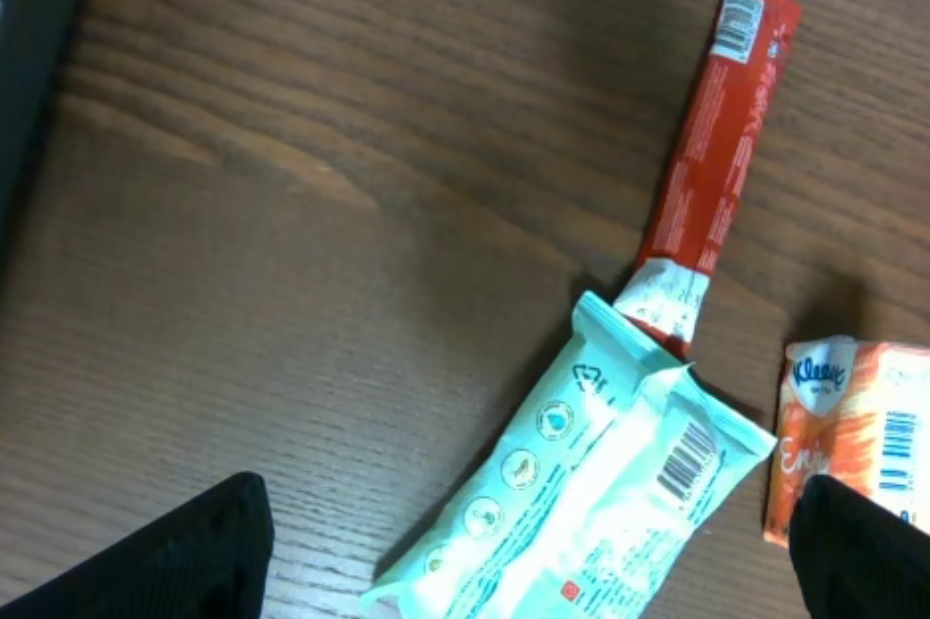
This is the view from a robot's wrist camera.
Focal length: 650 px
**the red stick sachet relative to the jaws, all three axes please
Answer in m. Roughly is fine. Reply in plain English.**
Reaching the red stick sachet means the fingers travel 0.07 m right, 0.01 m up and 0.17 m forward.

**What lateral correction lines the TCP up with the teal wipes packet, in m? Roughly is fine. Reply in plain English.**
Centering the tool tip on the teal wipes packet calls for a sideways translation of 0.02 m right.

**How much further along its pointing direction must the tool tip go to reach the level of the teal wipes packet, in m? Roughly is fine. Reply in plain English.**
Measured along the approach axis, the fingertips are short of the teal wipes packet by 0.09 m.

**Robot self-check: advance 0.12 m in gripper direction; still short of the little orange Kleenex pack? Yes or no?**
no

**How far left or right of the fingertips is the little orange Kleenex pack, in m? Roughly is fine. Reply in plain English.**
Lining my fingers up with the little orange Kleenex pack takes a sideways move of 0.10 m right.

